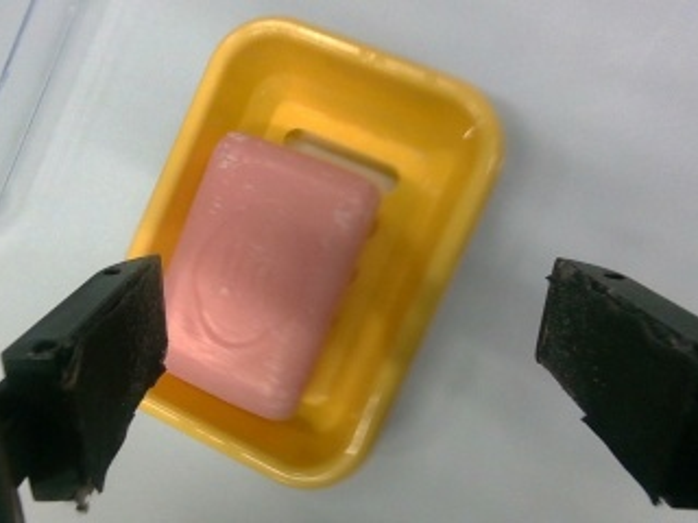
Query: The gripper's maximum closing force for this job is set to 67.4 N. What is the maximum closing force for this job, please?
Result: The maximum closing force is set to 67.4 N.
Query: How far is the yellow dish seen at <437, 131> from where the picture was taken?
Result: approximately 15.0 cm
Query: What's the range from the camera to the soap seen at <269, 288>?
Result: approximately 13.3 cm
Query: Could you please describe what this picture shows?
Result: A pink bar of soap sits in a yellow dish on a pale surface, with two dark gripper fingers at the sides of the view.
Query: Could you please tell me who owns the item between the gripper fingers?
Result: Sorry, the photo can't tell me.
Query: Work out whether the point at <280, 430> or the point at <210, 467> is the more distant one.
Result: the point at <210, 467>
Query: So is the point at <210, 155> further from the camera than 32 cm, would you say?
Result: no
